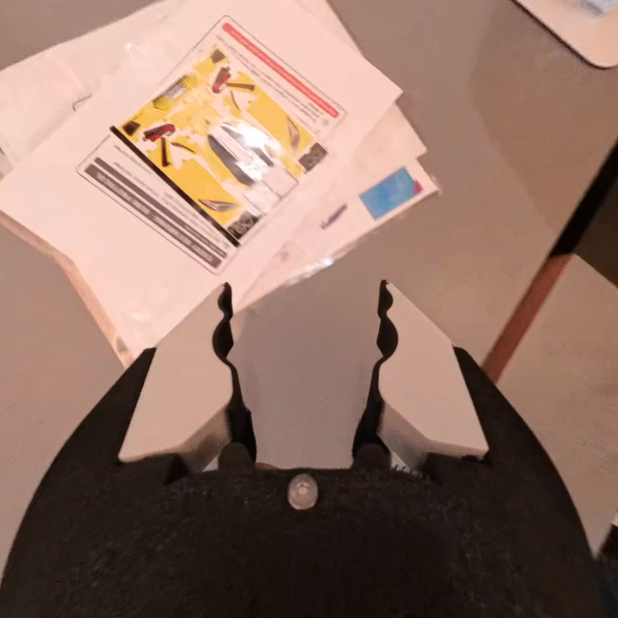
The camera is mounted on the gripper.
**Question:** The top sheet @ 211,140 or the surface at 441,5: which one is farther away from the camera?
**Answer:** surface at 441,5

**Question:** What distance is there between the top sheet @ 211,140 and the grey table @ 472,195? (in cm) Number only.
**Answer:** 22.8

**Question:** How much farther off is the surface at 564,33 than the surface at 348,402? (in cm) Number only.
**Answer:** 4.1

